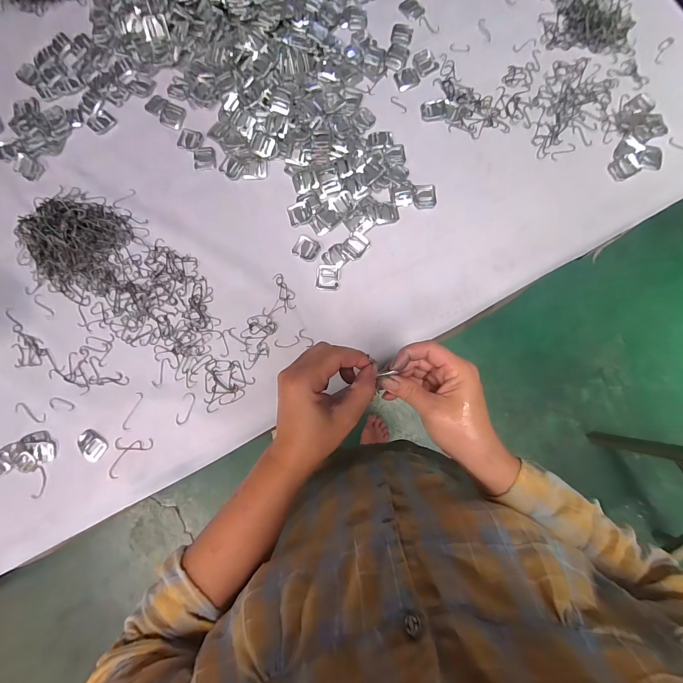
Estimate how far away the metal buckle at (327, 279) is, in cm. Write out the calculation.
Edge pixels: (327, 264), (327, 291)
True span ≈ 3.6 cm
Apparent span = 291 − 264 = 27 px
Focal length ≈ 340 px
Depth = focal length × true span ÷ apparent span = 340 × 3.6 ÷ 27 = 45.3 cm
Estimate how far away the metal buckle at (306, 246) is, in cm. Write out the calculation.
Edge pixels: (296, 242), (317, 255)
True span ≈ 3.5 cm
Apparent span = √((317 − 296)² + (255 − 242)²) = 25 px
Depth = focal length × true span ÷ apparent span = 340 × 3.5 ÷ 25 = 47.6 cm
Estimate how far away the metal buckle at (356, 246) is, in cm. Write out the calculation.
Edge pixels: (365, 236), (346, 258)
True span ≈ 3.9 cm
Apparent span = √((365 − 346)² + (258 − 236)²) = 29 px
Depth = focal length × true span ÷ apparent span = 340 × 3.9 ÷ 29 = 45.7 cm
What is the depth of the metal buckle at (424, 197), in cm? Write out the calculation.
Edge pixels: (424, 184), (424, 209)
True span ≈ 3.5 cm
Apparent span = 209 − 184 = 25 px
Depth = focal length × true span ÷ apparent span = 340 × 3.5 ÷ 25 = 47.6 cm
